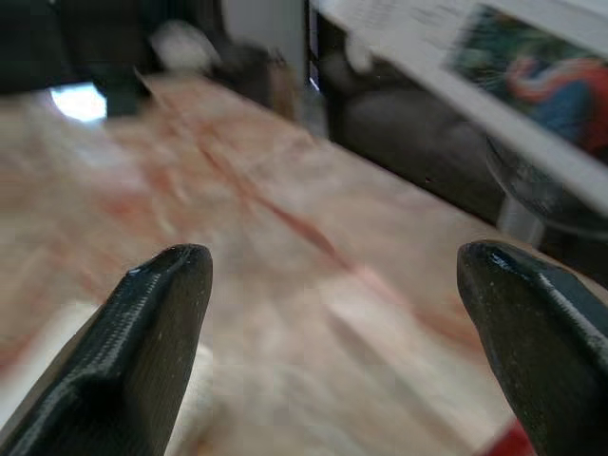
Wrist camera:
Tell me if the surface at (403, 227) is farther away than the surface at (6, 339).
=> Yes
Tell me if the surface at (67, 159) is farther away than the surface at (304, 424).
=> Yes
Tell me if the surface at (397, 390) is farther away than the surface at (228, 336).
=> No
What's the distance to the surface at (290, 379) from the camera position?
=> Roughly 21.6 cm from the viewpoint.
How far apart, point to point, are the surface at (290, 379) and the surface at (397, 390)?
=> I get 5.9 cm.
